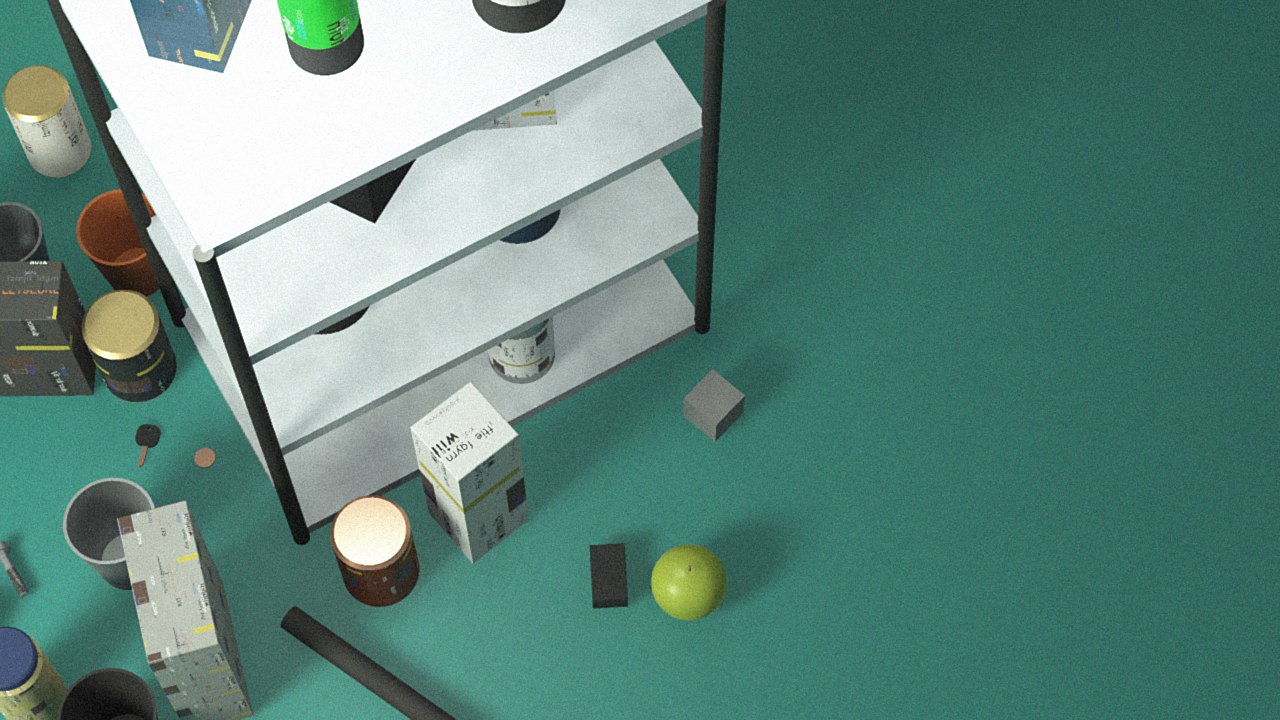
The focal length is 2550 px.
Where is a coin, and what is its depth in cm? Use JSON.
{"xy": [204, 458], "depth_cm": 249.9}
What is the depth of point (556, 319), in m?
2.54
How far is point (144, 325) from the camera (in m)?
2.44
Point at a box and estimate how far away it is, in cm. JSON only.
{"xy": [184, 614], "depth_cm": 220.8}
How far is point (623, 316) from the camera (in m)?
2.55
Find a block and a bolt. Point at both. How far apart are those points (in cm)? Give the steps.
Block: at (608, 576), depth ≈ 242.4 cm
Bolt: at (12, 570), depth ≈ 243.9 cm
Offset in the image plane ≈ 57.0 cm
Depth offset = 243.9 - 242.4 = 1.5 cm
Distance = √(offset in the image plane² + depth offset²) = √(57.0² + 1.5²) = 57.0 cm
